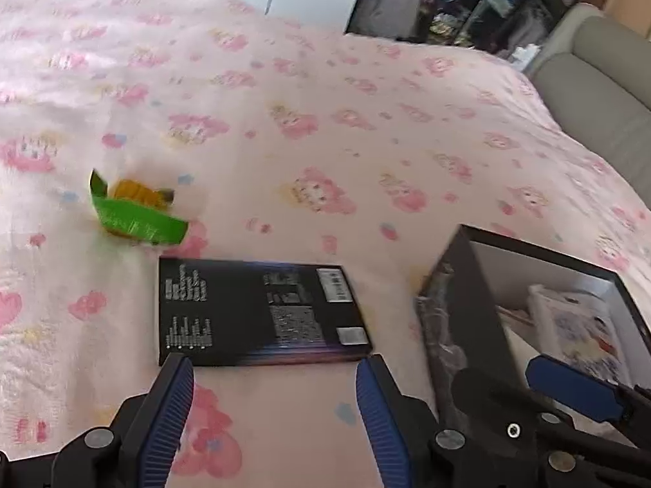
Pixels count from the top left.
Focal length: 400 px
Query: So how far away from us is the flat black box at (262, 313) in this picture? Report lengths in inches. Roughly is fine.
Result: 13 inches
Query: How long is the flat black box at (262, 313) please? Report lengths in inches. Roughly is fine.
Result: 7 inches
Query: i need the depth for the storage box at (461, 294)
Report lengths in inches. Roughly is fine.
Result: 13 inches
